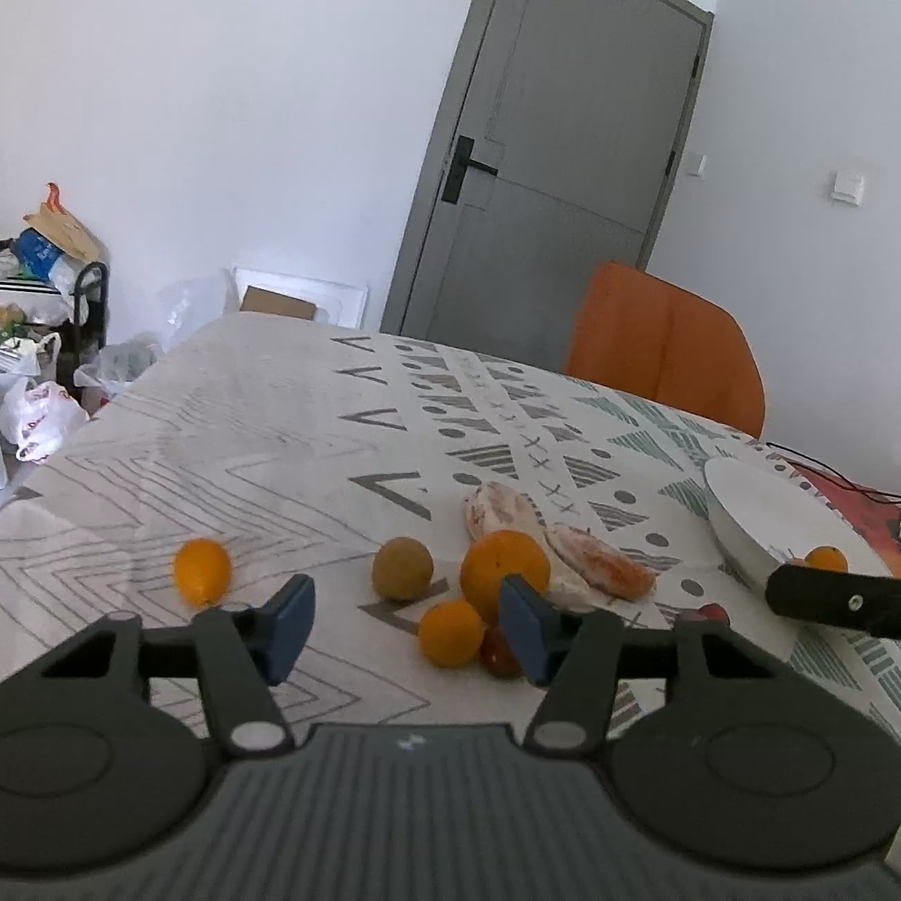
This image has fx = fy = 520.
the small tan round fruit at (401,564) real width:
2.5 cm.
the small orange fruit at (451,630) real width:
2.5 cm.
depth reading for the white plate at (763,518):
36.3 cm.
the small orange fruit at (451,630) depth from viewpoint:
18.3 cm.
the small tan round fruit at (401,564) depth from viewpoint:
20.7 cm.
